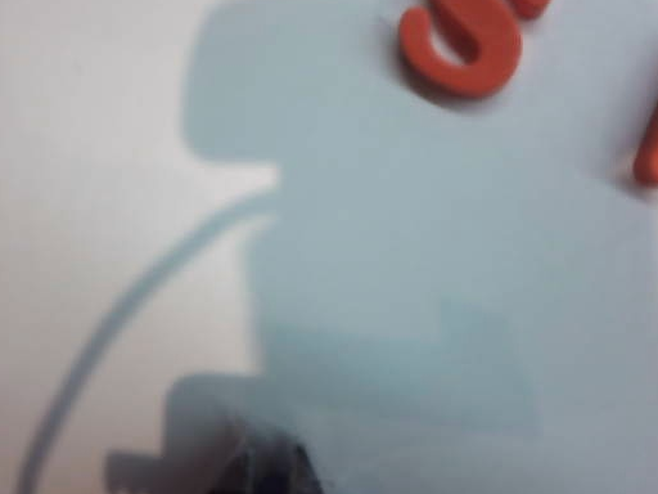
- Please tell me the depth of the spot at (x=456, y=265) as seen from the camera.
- The depth is 9.6 centimetres.
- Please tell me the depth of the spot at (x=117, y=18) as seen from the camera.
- The depth is 10.1 centimetres.
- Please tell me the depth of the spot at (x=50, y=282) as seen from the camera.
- The depth is 10.9 centimetres.
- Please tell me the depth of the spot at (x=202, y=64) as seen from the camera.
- The depth is 9.9 centimetres.
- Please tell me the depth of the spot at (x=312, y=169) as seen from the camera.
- The depth is 9.8 centimetres.
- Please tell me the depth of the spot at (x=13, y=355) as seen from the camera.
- The depth is 11.2 centimetres.
